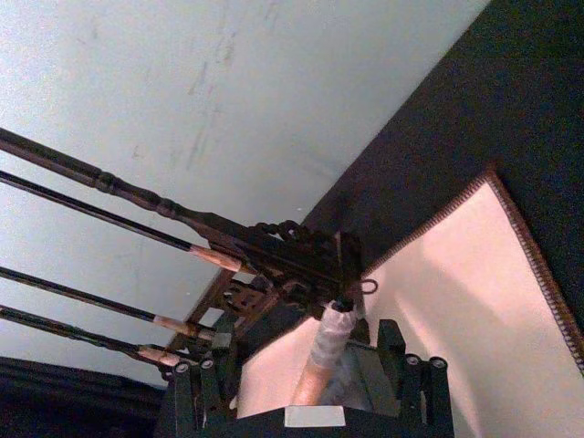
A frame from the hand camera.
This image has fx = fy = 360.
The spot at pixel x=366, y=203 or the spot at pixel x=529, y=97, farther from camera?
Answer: The spot at pixel x=366, y=203.
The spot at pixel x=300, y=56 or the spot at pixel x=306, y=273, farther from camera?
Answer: The spot at pixel x=300, y=56.
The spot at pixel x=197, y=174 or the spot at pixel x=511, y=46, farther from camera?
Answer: The spot at pixel x=197, y=174.
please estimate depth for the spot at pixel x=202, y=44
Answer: 32.1cm.
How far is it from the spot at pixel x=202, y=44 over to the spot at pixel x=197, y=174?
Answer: 15.7cm.
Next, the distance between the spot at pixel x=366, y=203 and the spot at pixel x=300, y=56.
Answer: 14.8cm.
